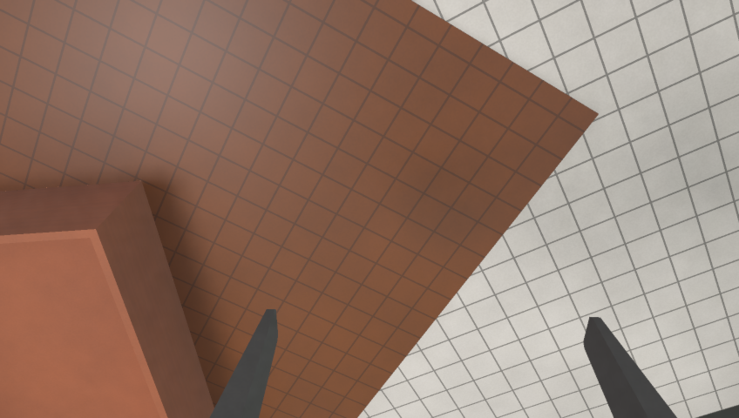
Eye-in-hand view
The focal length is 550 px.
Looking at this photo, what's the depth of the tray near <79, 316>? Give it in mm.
About 280 mm.
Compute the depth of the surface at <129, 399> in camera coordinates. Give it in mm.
About 307 mm.
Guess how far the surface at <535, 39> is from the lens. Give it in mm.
About 212 mm.
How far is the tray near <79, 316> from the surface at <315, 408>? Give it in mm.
About 134 mm.
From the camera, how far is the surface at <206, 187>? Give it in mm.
About 246 mm.
